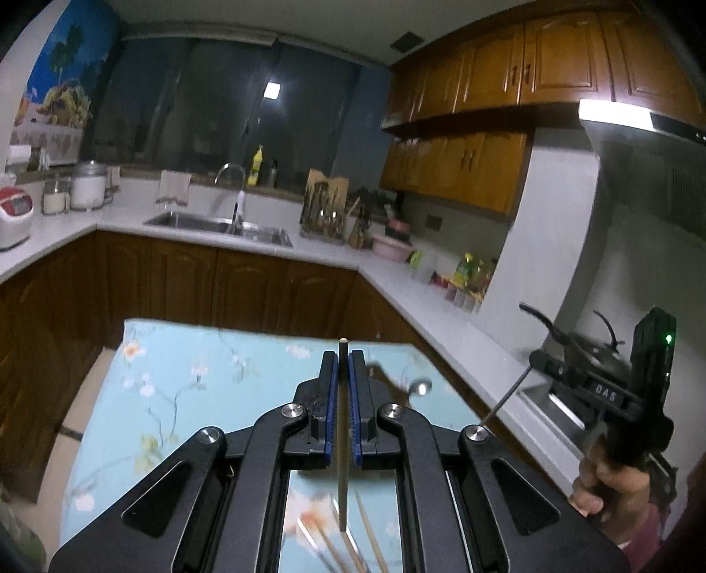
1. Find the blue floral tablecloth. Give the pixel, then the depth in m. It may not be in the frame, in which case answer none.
[177, 388], 0.4m
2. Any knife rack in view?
yes
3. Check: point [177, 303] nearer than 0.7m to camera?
no
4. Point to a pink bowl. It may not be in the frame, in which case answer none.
[391, 243]
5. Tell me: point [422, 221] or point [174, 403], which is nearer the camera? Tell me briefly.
Point [174, 403], it seems.
